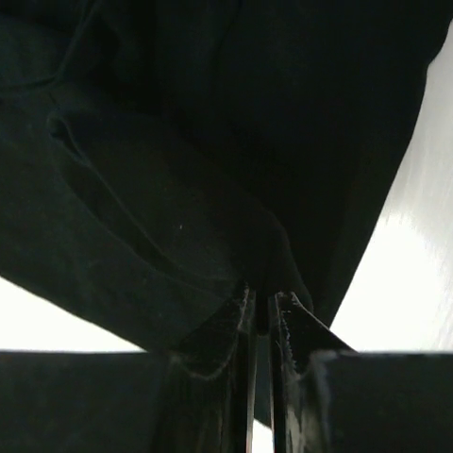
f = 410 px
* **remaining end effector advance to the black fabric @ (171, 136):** 76 mm
